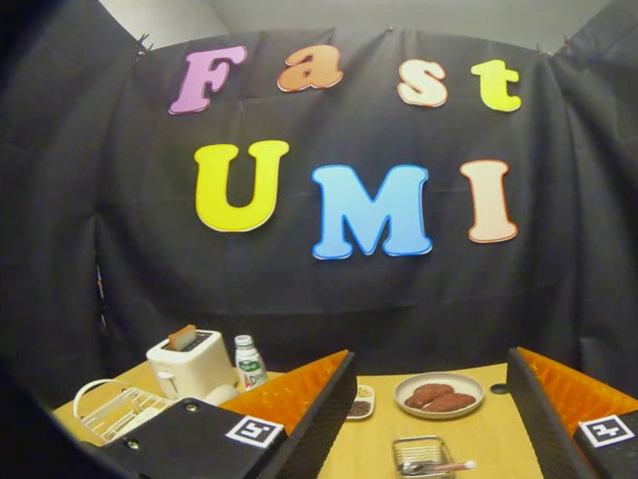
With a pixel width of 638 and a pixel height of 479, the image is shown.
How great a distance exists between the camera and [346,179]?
2.999 feet

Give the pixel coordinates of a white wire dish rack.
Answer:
[116,410]

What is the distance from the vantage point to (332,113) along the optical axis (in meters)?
0.941

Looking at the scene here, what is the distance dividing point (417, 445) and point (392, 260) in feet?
2.073

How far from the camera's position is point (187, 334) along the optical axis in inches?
26.25

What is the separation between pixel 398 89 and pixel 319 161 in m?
0.401

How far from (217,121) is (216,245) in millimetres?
461

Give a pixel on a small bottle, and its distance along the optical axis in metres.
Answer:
(248, 362), 0.575 metres

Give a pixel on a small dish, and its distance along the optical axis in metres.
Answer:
(362, 404), 0.556 metres

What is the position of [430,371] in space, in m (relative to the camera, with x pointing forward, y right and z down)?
(0.838, 0.304, 0.465)

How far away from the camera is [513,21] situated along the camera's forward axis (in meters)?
0.872

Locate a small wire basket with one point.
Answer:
[423,469]

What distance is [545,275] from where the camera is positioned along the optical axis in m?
0.816

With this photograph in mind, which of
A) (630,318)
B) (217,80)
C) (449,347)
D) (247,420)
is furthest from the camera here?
(217,80)

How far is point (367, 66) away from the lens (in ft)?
3.124

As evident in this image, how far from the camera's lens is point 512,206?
86.6 centimetres

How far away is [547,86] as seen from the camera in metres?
0.868

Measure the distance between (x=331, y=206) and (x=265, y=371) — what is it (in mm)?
541

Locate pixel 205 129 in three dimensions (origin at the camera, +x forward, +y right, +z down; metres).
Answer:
(0.970, -0.420, -0.405)

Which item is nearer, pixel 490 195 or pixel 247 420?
pixel 247 420

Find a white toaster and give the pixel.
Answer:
[189,362]

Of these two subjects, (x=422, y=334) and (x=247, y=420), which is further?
(x=422, y=334)
